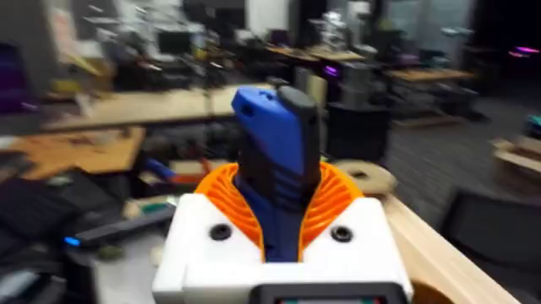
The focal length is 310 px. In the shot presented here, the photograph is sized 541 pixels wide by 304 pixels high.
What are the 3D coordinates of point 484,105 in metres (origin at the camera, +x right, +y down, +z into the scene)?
(3.192, -0.631, 4.677)

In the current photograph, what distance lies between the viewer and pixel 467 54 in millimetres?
4532

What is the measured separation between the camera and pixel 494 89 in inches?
192.23

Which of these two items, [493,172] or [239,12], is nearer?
[493,172]

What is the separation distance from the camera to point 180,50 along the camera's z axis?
2613 mm

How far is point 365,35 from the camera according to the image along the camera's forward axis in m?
4.233

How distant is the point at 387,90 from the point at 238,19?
87.09 inches

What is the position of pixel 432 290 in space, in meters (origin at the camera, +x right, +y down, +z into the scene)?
(0.249, 0.225, 0.486)

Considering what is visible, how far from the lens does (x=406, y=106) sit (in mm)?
4294

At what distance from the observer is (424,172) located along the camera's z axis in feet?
8.609

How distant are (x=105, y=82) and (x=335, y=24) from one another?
10.019ft

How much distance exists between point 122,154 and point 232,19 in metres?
3.207

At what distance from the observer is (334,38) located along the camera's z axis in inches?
161.40

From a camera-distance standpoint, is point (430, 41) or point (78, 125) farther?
point (430, 41)

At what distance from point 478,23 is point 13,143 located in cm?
568.4

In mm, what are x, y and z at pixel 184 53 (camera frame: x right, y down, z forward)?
(-759, -800, 2626)

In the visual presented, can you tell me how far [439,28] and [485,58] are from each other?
806 mm

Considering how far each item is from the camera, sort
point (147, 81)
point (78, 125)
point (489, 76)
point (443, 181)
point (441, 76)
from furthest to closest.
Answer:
1. point (489, 76)
2. point (441, 76)
3. point (443, 181)
4. point (147, 81)
5. point (78, 125)

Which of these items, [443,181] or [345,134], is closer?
[345,134]

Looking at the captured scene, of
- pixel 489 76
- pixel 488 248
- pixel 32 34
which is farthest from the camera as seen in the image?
pixel 489 76

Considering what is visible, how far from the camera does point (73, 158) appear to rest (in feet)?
3.894

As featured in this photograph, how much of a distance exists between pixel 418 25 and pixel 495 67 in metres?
1.260

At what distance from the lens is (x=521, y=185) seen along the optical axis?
97.12 inches
